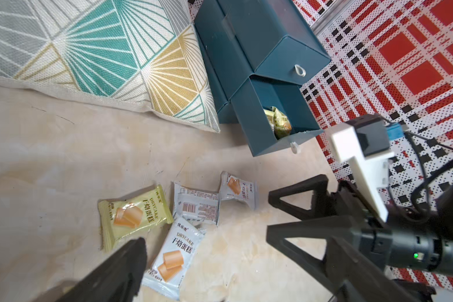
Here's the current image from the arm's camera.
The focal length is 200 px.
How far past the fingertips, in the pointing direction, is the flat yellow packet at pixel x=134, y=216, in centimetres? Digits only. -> 11.4
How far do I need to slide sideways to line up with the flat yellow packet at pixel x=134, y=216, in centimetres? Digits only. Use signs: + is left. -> 12.6
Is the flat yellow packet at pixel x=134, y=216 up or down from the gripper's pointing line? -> down
